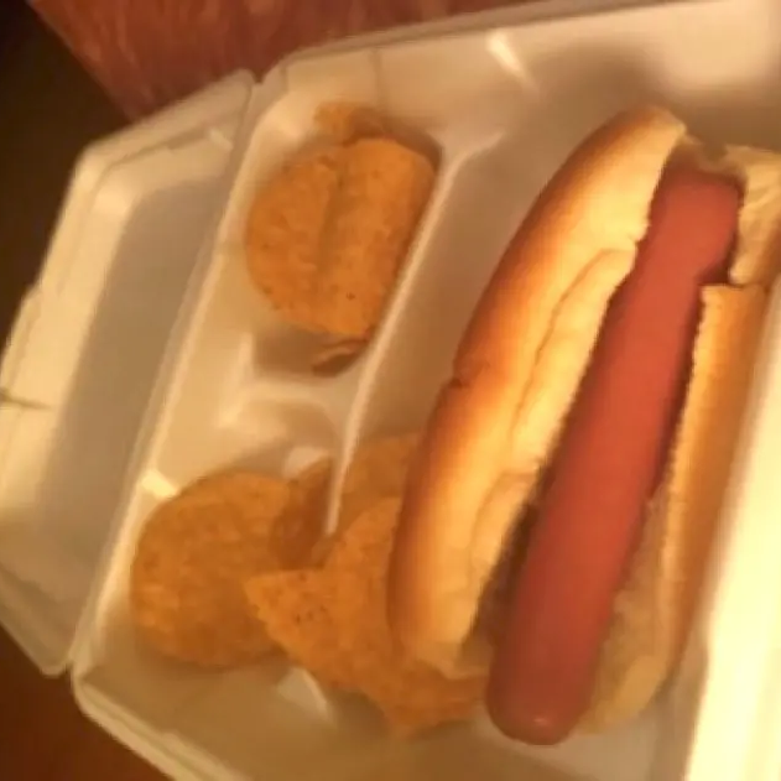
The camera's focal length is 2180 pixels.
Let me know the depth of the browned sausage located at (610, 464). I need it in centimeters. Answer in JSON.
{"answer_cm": 48.9}
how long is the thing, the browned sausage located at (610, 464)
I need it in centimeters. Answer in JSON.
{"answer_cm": 13.4}
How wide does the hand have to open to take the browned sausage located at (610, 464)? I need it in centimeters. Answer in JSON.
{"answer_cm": 2.4}
